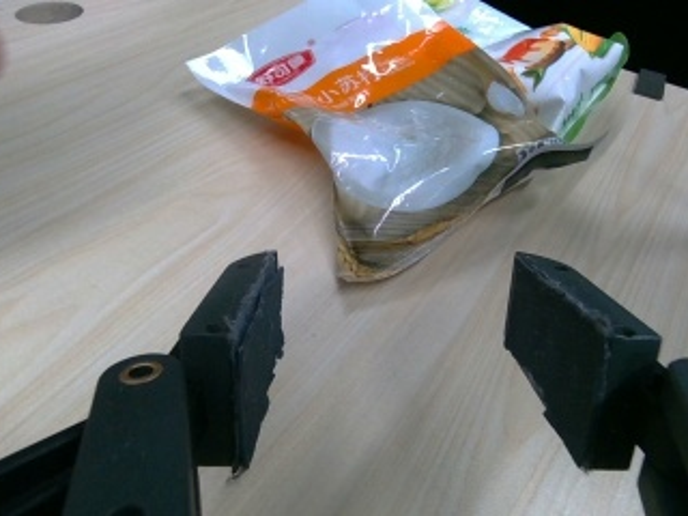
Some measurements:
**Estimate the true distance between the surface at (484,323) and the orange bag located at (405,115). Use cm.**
Around 11.6 cm.

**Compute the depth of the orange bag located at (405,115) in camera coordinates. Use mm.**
Roughly 243 mm.

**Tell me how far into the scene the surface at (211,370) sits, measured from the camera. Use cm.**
Maybe 7.1 cm.

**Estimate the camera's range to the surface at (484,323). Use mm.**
197 mm, roughly.

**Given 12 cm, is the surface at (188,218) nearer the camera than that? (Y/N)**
N

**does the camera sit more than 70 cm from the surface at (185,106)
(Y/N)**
N

